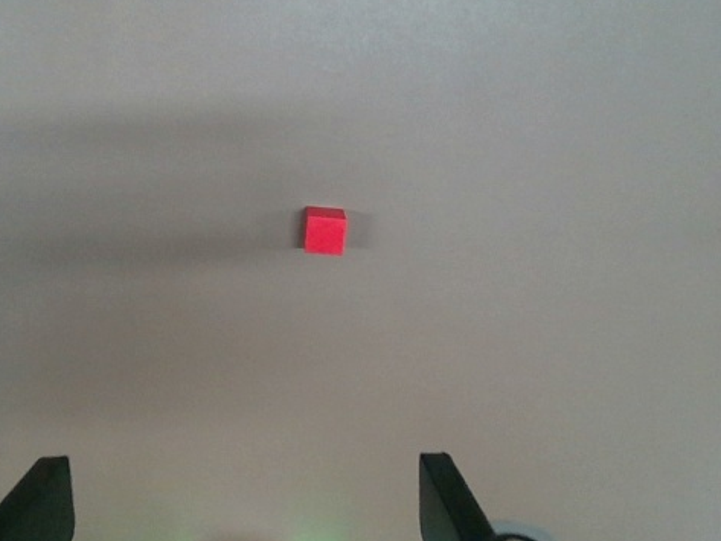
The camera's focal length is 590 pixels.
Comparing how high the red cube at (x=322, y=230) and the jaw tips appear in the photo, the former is higher.
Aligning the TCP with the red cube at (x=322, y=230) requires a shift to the right.
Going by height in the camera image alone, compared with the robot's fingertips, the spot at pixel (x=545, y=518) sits lower.
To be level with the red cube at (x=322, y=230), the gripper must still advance 37 centimeters.
